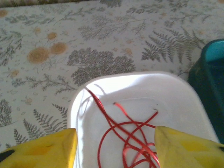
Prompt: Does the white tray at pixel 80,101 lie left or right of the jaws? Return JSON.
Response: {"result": "left"}

